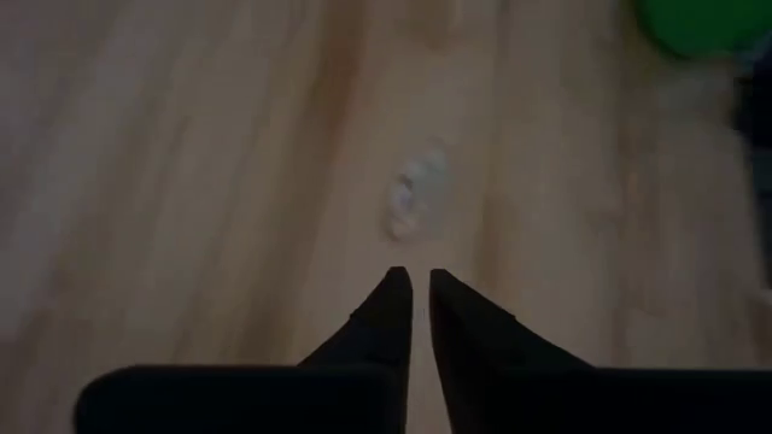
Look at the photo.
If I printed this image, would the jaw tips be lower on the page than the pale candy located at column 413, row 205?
yes
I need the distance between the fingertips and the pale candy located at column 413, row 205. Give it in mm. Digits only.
153
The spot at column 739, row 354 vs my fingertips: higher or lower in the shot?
lower
